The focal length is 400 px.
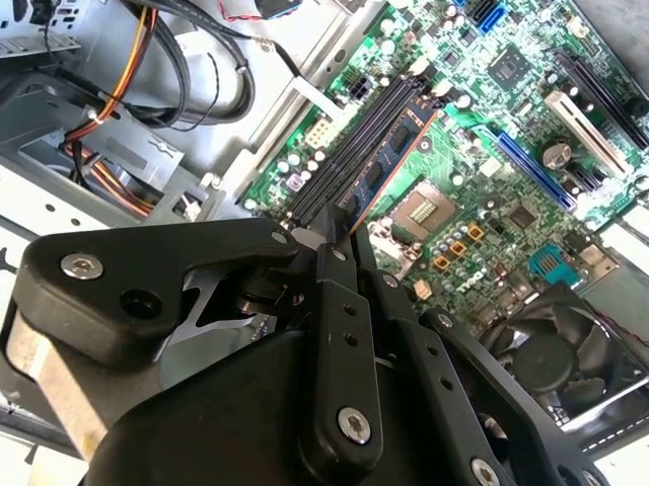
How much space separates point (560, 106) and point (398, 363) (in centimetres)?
25.4

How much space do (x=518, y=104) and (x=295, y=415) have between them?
0.928 feet

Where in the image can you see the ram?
[397, 162]

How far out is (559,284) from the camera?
29.4 cm

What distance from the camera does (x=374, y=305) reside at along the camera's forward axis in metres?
0.12

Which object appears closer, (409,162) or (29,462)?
(409,162)

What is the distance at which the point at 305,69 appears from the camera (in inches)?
10.96

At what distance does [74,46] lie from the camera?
254mm

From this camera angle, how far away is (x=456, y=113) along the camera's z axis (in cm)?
28.1

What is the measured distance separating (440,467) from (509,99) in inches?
10.81

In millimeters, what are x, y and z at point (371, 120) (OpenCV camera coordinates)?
(33, -84, 278)

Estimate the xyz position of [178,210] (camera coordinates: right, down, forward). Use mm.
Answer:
(-96, -21, 265)

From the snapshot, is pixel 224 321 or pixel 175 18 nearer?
pixel 224 321

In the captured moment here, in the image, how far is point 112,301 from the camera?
6.7 cm

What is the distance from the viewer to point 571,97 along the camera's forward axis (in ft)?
0.89

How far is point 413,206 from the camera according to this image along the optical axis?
1.034 feet

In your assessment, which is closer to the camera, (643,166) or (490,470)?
(490,470)

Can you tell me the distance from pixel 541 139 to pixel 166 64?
0.888 feet
